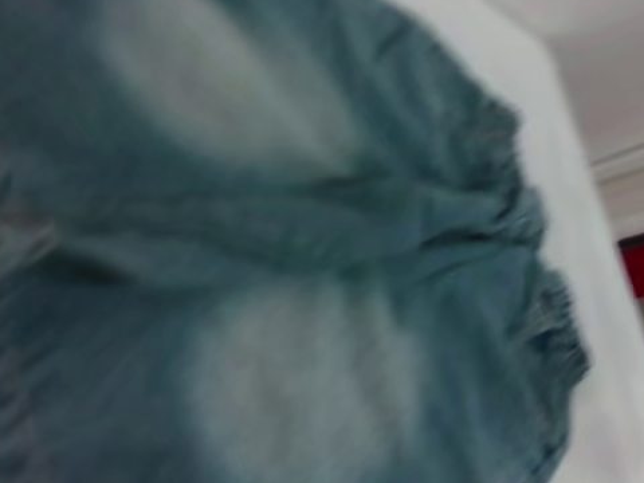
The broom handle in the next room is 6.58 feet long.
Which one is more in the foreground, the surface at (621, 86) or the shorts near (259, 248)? the shorts near (259, 248)
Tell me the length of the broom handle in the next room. The broom handle is 6.58 feet long.
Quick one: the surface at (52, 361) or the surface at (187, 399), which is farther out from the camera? the surface at (187, 399)
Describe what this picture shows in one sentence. A blurry close-up shows a faded blue denim garment lying on a white surface, with a bit of red at the right edge.
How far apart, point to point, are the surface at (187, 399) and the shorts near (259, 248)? 59 mm
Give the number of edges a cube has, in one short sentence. A cube has 12 edges.
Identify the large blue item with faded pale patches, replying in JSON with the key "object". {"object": "denim garment"}
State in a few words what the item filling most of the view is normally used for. Being worn as clothing
